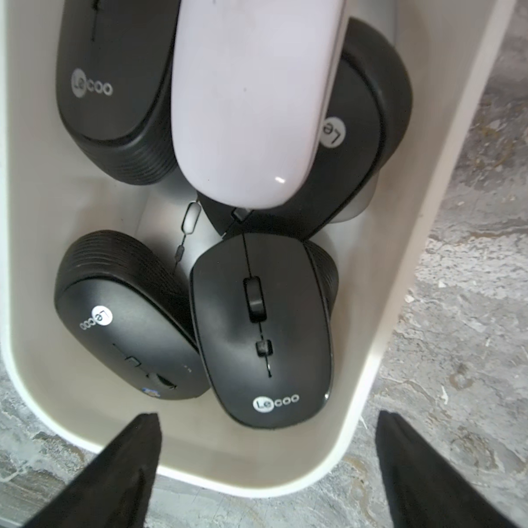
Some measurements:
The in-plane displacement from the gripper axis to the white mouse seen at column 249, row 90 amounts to 0.01 m left and 0.09 m up.
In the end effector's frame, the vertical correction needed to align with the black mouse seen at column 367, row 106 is 0.09 m up.
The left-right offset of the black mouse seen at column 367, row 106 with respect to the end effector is 0.03 m right.
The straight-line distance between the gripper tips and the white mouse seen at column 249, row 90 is 0.10 m.
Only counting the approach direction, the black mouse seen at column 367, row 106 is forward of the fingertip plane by 0.05 m.
